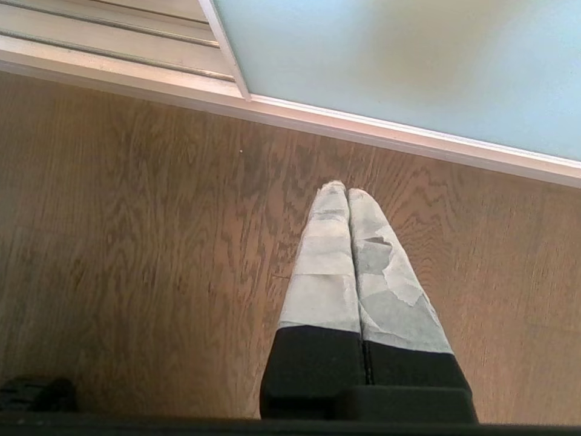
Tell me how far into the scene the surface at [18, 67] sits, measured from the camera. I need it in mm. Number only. 567
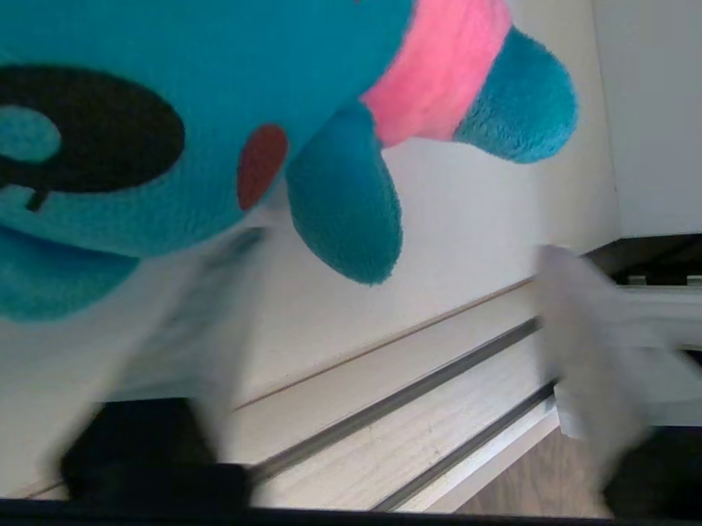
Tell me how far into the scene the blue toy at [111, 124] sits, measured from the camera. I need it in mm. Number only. 71
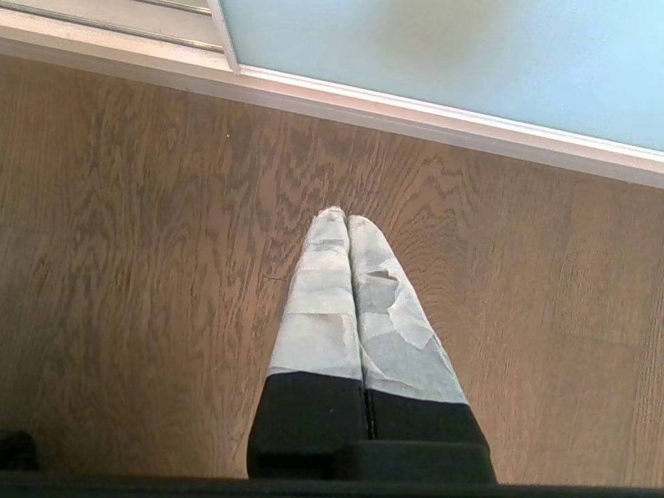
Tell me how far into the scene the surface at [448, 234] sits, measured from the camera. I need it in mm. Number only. 587
